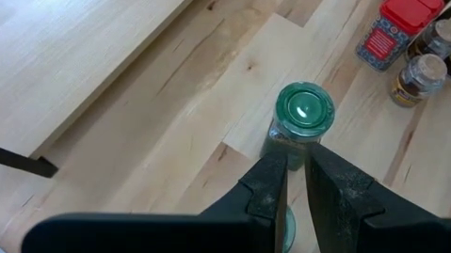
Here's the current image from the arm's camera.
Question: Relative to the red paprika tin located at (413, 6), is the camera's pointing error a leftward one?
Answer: Yes

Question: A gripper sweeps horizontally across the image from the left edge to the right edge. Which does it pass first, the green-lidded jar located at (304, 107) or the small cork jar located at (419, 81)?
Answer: The green-lidded jar

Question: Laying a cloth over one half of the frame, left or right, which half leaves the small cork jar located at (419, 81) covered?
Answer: Right

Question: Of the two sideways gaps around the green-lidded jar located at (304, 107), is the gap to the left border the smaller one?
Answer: No

